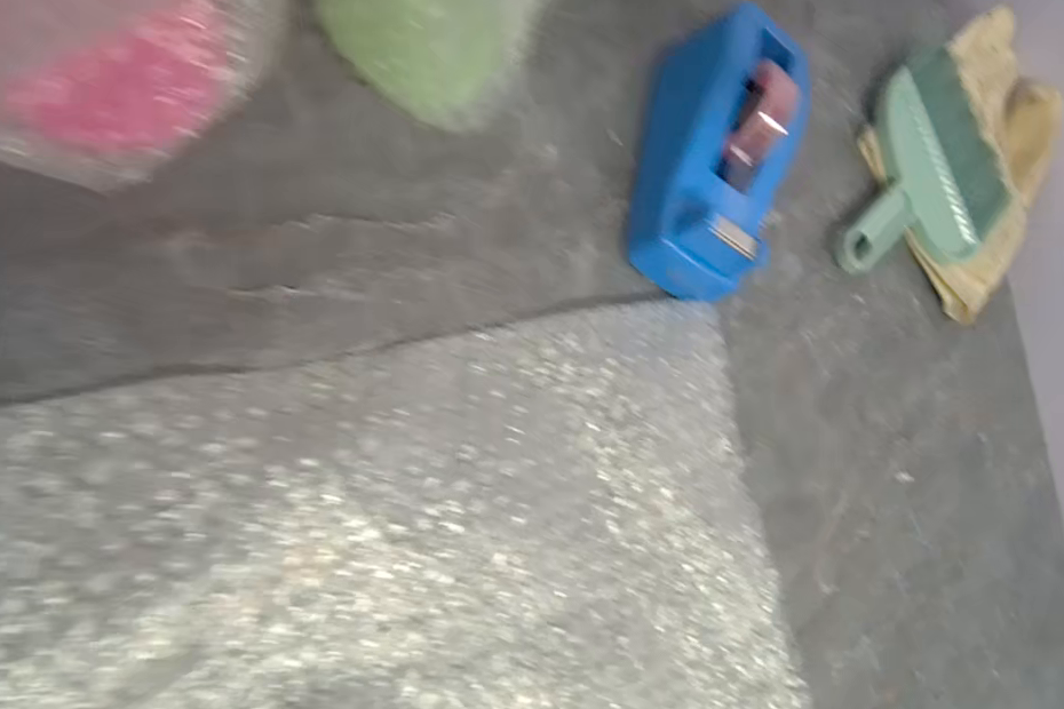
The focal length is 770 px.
the blue tape dispenser real width = 6 cm
the blue tape dispenser z-depth = 33 cm
